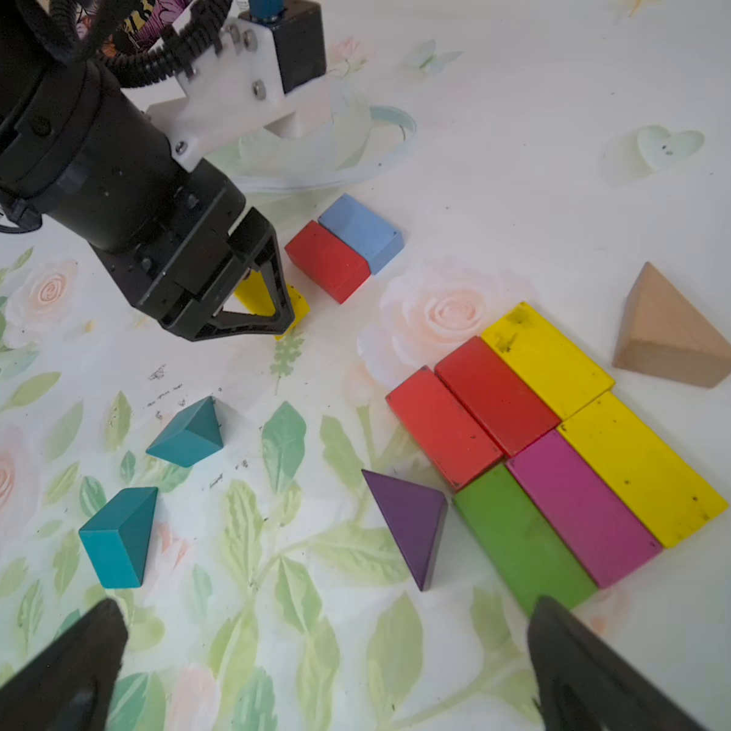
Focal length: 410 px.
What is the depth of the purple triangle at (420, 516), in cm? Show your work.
Real size ≈ 2.8 cm
Endpoints: (390, 531), (446, 504)
Size in pixels = √((446 − 390)² + (531 − 504)²) = 62 px
Depth = focal length × real size / size in pixels = 410 × 2.8 / 62 = 18.5 cm
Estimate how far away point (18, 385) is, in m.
0.359
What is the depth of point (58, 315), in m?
0.378
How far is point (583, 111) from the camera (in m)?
0.272
